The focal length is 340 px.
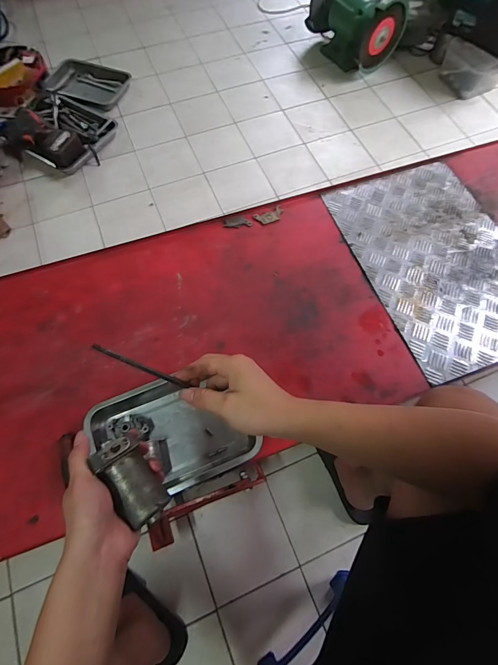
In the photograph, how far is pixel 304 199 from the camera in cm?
93.8

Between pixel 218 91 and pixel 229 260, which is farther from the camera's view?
pixel 218 91

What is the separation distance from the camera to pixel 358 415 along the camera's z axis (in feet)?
1.151

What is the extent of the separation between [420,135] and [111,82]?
1222 mm

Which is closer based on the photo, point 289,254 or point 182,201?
point 289,254

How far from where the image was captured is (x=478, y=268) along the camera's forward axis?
86.6 centimetres

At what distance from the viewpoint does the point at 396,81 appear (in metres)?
1.407

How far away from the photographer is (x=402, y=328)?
79.9cm

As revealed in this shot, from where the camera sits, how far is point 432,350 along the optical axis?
0.776 metres

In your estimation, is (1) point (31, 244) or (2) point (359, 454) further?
(1) point (31, 244)

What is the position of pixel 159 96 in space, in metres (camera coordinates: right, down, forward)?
(-0.353, -0.932, 1.354)

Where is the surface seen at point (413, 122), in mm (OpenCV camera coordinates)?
(637, -811, 1327)

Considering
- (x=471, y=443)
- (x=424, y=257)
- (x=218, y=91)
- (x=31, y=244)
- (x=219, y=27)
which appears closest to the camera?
(x=471, y=443)

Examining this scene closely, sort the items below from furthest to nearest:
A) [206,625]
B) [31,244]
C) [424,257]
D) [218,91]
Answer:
[218,91]
[31,244]
[424,257]
[206,625]

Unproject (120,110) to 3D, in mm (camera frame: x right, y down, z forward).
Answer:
(-491, -843, 1307)

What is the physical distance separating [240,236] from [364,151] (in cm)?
71.2

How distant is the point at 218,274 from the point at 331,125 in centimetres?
88.1

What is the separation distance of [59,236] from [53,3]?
4.418ft

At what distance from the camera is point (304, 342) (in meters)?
0.791

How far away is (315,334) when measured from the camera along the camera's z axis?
31.16 inches

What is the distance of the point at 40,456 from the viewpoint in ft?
2.308

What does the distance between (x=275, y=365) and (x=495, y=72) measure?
4.823 ft

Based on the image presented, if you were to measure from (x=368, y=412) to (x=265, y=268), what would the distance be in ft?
1.860
